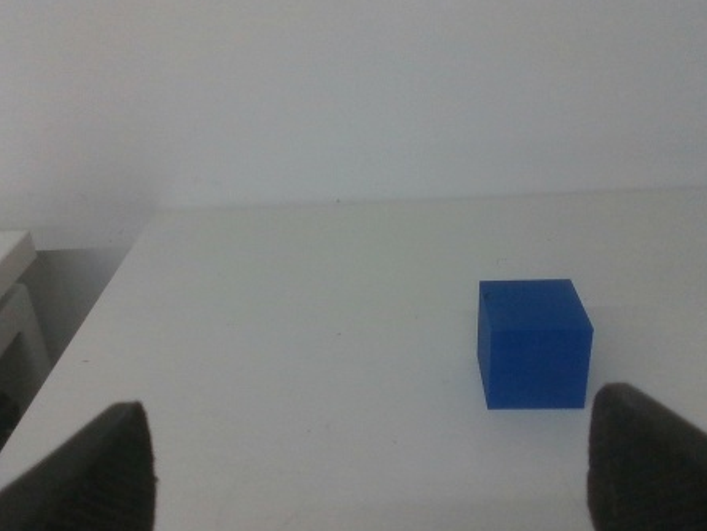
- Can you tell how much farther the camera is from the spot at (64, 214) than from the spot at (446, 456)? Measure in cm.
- 30.9 cm
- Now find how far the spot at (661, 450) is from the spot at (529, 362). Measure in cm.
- 28.4 cm
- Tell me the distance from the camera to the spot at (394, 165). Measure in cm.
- 63.5 cm
